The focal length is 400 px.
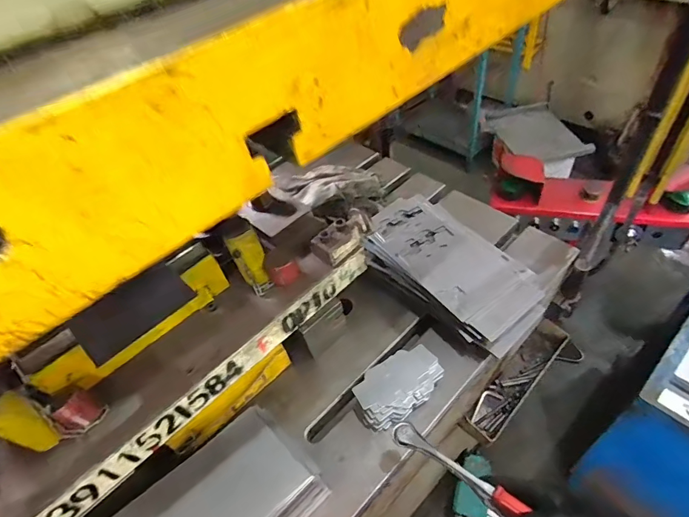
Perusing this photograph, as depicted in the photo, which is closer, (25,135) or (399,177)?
(25,135)

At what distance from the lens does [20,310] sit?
21.2cm

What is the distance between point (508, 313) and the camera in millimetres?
589

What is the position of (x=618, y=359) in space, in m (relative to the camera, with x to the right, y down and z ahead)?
(1.236, 0.454, 1.666)

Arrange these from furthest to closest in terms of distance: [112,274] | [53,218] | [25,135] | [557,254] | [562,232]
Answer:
[562,232]
[557,254]
[112,274]
[53,218]
[25,135]

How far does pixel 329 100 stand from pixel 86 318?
0.347 meters

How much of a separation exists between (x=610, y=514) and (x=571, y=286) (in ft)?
3.160

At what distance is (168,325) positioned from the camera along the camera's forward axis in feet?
1.784

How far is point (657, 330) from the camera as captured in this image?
4.836 feet

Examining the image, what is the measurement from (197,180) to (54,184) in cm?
6.5

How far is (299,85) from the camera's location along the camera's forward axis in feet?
0.854

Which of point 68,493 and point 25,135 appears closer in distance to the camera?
point 25,135

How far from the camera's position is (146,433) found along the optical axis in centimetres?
48.4

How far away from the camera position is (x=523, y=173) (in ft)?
3.846

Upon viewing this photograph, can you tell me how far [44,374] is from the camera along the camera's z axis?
0.474 meters

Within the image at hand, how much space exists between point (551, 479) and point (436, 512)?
44.9 centimetres

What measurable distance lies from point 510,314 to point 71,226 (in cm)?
54.9

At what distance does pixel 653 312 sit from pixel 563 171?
138.3 centimetres

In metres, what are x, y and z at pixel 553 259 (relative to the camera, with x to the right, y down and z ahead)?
(0.396, 0.004, 0.729)

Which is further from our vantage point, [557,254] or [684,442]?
[684,442]

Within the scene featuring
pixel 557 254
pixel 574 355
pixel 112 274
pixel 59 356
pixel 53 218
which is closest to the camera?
pixel 53 218

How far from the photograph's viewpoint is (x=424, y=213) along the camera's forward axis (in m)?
0.741

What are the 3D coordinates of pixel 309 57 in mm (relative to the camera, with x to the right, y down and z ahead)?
(-19, -117, 255)
